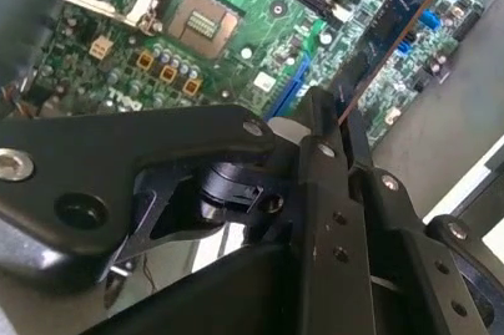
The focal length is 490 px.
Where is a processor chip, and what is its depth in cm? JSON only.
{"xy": [203, 24], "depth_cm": 34.3}
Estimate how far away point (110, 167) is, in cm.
7.9
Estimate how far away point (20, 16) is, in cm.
30.5
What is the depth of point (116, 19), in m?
0.340
